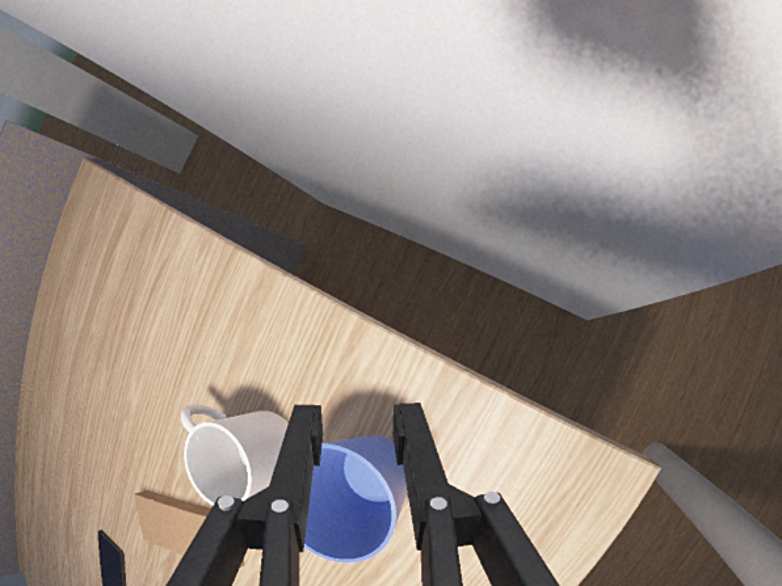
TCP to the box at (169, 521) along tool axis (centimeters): 15.4
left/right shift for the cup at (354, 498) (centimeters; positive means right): -0.2
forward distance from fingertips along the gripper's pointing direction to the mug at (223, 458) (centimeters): 15.8
